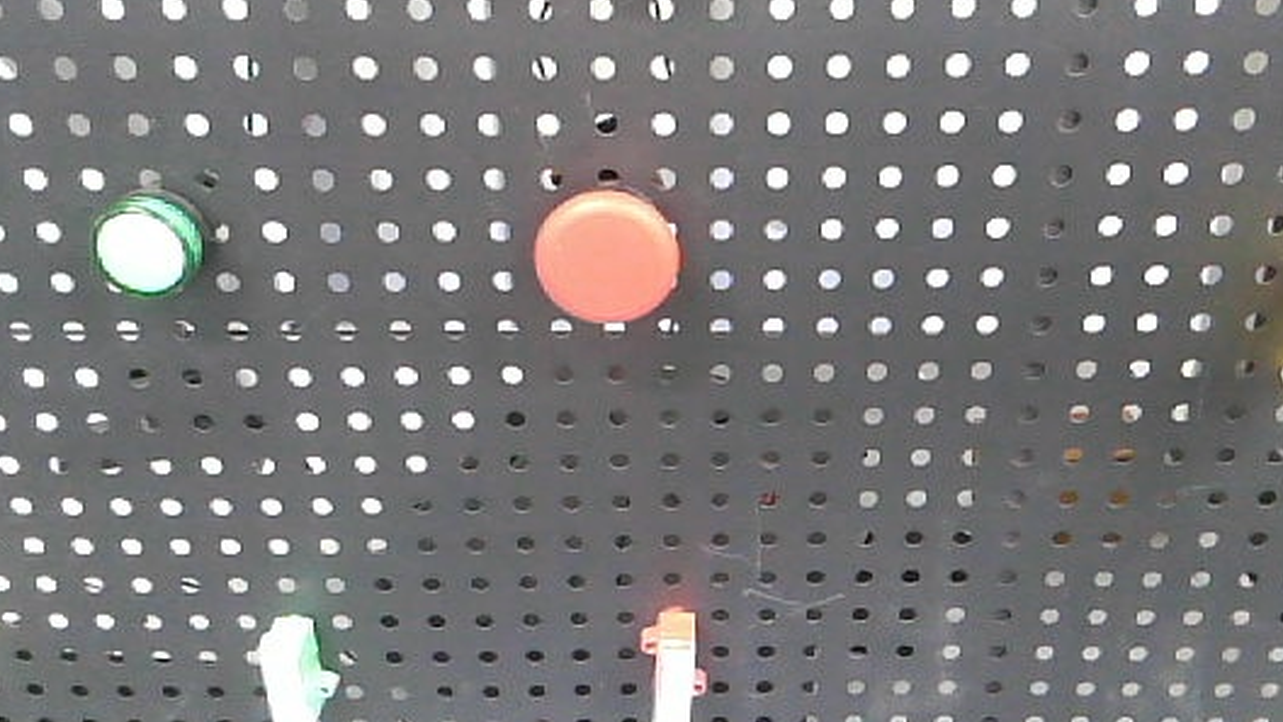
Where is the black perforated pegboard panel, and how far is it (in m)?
(516, 319), 0.353 m
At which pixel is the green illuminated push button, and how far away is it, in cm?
(144, 246), 32.9 cm
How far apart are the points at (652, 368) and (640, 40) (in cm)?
9.9
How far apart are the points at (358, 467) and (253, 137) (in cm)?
10.8
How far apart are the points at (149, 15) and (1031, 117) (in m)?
0.24
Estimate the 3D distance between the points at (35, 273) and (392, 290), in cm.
10.2
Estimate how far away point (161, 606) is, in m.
0.40
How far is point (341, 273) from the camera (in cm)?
34.4
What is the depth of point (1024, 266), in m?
0.35
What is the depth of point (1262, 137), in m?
0.33
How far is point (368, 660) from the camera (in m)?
0.41
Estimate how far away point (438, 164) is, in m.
0.33
